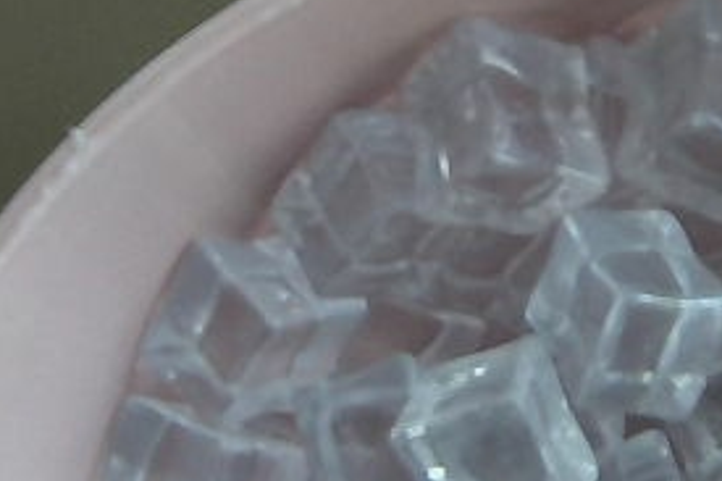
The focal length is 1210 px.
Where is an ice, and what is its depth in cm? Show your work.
Position in the image: (634, 321)
Edges: (593, 408), (670, 216)
Size in the image = sqrt((670 - 593)^2 + (408 - 216)^2) = 207 px
Actual size: about 3.1 cm
Depth = focal length * actual size / size in the image = 1210 * 3.1 / 207 = 18.1 cm
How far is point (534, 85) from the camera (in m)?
0.173
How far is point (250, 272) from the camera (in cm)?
17.7
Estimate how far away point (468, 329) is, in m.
0.179
